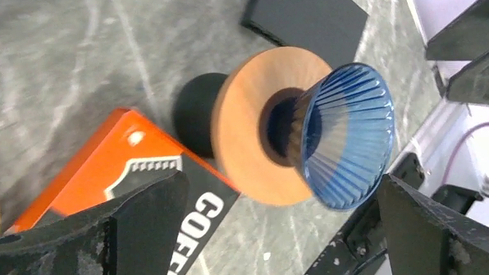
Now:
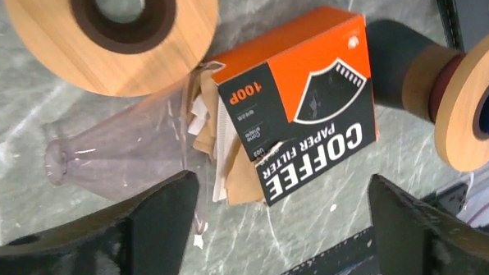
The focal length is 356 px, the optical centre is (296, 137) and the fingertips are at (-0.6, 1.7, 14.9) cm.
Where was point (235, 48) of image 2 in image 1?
[44, 191]
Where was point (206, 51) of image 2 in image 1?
out of view
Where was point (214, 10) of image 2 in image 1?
out of view
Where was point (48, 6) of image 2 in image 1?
out of view
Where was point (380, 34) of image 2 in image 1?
[190, 97]
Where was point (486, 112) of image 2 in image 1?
[275, 137]
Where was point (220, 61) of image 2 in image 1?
[16, 224]
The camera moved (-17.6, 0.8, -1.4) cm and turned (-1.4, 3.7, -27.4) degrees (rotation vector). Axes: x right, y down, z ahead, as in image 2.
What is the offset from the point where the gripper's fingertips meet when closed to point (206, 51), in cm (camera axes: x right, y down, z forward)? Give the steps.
Same point in image 1: out of view, so can't triangulate
Estimated depth ≈ 25.8 cm
Right of the camera = (x - centre x) * depth / focal length = (206 - 296) * 25.8 / 356 = -6.5 cm
Down from the camera = (y - centre y) * depth / focal length = (51 - 137) * 25.8 / 356 = -6.2 cm
From the fingertips = (right, down, depth) - fingertips = (-6.5, -6.2, 25.8) - (-0.6, 1.7, 14.9) = (-5.9, -7.9, 10.9) cm
Is that point where the fingertips would close? no
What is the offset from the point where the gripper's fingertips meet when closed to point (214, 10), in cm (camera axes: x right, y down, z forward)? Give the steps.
Same point in image 1: out of view, so can't triangulate
Estimated depth ≈ 24.9 cm
Right of the camera = (x - centre x) * depth / focal length = (214 - 296) * 24.9 / 356 = -5.7 cm
Down from the camera = (y - centre y) * depth / focal length = (10 - 137) * 24.9 / 356 = -8.9 cm
From the fingertips = (right, down, depth) - fingertips = (-5.7, -8.9, 24.9) - (-0.6, 1.7, 14.9) = (-5.1, -10.6, 10.0) cm
Is that point where the fingertips would close? no
